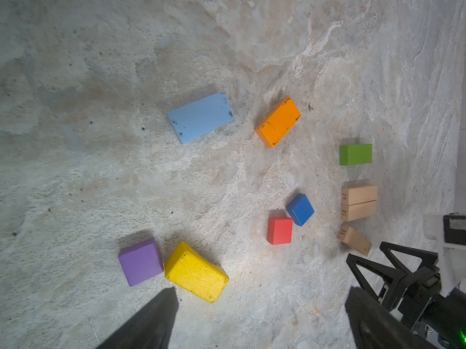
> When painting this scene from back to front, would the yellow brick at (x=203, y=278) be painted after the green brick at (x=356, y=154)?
Yes
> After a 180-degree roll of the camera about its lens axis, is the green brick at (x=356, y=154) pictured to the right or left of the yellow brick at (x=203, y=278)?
Left
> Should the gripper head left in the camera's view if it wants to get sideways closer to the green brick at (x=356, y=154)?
No
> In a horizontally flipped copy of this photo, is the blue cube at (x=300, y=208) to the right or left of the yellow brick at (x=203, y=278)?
Left
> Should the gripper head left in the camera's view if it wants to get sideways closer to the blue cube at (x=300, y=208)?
No
